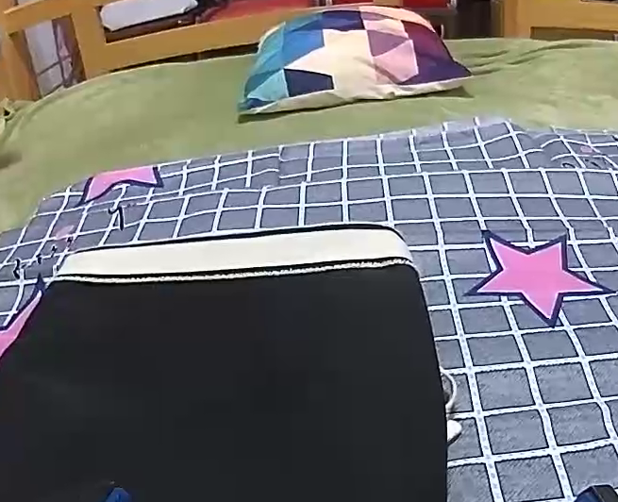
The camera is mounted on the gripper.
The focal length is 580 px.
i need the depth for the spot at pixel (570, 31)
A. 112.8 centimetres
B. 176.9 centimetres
A

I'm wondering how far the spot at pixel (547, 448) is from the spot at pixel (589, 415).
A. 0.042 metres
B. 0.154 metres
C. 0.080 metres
A

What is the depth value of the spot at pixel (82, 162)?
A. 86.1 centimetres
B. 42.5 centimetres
A

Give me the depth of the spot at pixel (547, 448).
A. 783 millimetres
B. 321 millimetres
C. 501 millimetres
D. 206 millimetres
B

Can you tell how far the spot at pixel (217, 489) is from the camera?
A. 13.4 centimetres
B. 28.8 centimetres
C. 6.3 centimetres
B

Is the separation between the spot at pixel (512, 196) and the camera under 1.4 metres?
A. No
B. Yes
B

